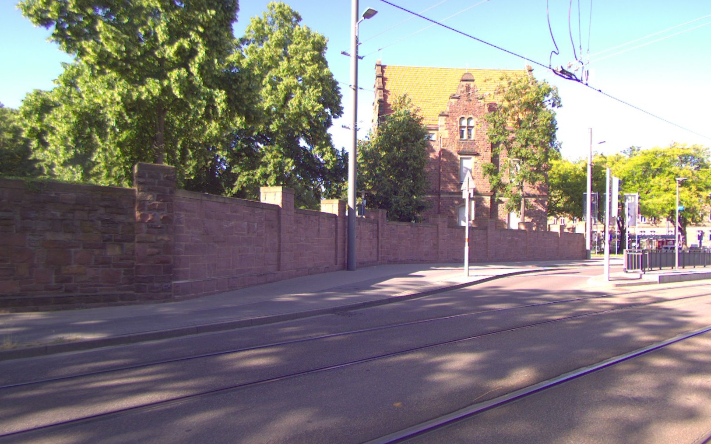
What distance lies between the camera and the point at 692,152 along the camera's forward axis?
161 ft

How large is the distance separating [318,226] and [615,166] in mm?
52130

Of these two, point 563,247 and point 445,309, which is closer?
point 445,309

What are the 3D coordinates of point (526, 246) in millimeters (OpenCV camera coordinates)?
(12166, 1706, 30665)

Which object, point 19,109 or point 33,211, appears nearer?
point 33,211

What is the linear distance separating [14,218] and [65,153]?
7.97 metres

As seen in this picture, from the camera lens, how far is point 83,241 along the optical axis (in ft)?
27.3

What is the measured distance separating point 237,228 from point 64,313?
442 cm

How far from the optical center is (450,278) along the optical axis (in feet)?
48.2

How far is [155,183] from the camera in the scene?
8931mm

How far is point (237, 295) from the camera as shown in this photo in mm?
9648

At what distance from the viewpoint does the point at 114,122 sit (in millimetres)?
15128

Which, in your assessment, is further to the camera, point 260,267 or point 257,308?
point 260,267

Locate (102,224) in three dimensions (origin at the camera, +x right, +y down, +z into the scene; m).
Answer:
(-4.97, 0.05, 8.48)

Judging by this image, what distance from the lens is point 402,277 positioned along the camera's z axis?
1424cm

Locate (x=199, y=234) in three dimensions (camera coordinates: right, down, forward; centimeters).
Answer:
(-357, 28, 990)

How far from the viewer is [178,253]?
9271mm

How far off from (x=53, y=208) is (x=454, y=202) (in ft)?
127

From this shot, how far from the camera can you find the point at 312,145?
106 ft

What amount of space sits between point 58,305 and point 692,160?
62.6 m

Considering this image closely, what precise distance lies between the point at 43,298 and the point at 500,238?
26.0 meters

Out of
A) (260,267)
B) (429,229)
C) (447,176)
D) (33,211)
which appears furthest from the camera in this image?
(447,176)

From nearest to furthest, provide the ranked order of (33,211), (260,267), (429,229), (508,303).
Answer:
(33,211) → (508,303) → (260,267) → (429,229)
